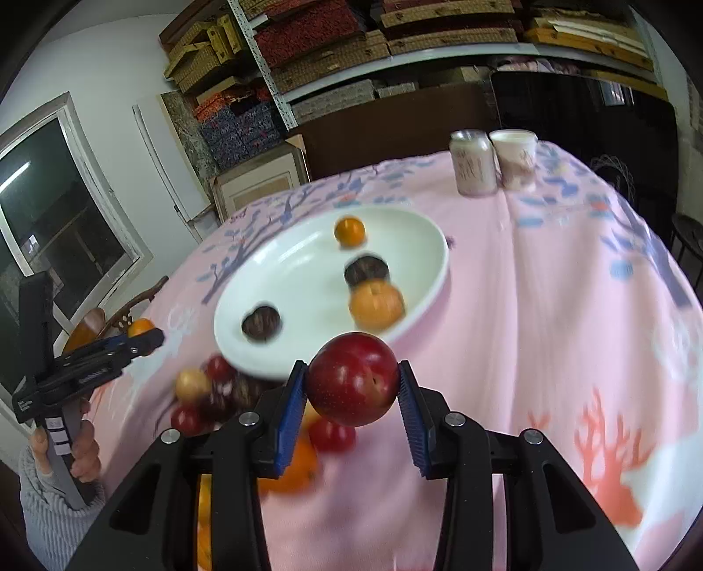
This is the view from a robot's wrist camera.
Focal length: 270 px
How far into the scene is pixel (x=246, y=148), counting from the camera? 1271 millimetres
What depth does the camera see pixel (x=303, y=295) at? 300 millimetres
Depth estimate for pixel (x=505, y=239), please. 261 millimetres
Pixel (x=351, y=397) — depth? 97 millimetres
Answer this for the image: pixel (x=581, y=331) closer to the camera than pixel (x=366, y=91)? yep
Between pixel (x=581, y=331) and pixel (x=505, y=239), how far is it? 145 millimetres
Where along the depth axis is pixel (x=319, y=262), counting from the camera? 337 millimetres
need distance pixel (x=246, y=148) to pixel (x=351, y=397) 1594 millimetres
